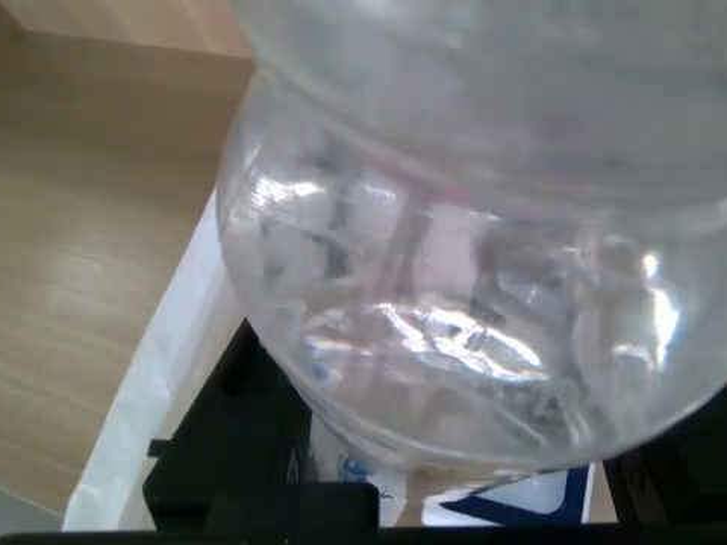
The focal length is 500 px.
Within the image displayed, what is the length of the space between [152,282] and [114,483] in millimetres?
250

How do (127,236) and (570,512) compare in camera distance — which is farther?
(127,236)

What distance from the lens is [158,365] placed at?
28.2 centimetres

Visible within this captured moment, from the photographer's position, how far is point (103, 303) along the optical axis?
1.565 ft

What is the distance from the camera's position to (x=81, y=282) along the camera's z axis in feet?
1.622

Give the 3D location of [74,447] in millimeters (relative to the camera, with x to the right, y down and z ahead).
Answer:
(-234, 143, 416)

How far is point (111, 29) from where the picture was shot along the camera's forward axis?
650mm

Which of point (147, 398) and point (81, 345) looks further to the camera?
point (81, 345)

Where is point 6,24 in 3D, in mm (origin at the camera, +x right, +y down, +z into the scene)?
(-478, -334, 690)

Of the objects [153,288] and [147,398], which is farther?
[153,288]

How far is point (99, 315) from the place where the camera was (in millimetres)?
472

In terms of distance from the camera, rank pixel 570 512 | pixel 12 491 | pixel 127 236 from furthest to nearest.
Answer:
pixel 127 236
pixel 12 491
pixel 570 512

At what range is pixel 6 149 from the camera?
0.612 meters

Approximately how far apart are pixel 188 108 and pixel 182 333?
0.391m

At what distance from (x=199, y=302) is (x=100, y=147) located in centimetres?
39.0

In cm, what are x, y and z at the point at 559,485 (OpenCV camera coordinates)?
(11.4, 12.3, 27.8)

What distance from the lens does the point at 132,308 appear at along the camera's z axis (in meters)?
0.469

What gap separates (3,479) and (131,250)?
0.217 meters

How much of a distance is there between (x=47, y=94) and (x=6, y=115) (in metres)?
0.055

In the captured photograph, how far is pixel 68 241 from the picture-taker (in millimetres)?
522

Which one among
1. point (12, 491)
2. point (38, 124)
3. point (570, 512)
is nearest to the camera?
point (570, 512)

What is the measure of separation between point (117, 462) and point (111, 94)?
0.515 m

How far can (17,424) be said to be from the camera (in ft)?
1.430
